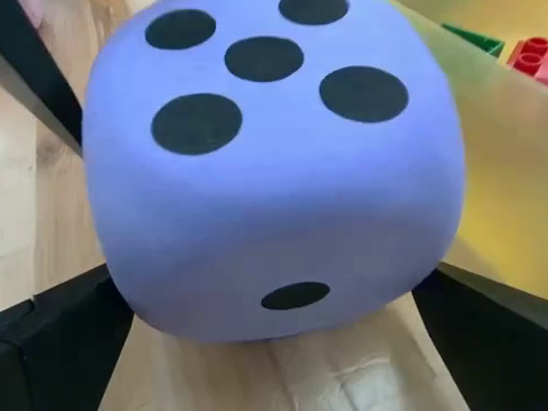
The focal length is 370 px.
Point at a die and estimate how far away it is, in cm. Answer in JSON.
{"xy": [271, 171], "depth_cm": 6.3}
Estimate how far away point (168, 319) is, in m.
0.08
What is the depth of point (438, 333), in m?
0.10
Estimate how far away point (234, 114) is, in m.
0.07
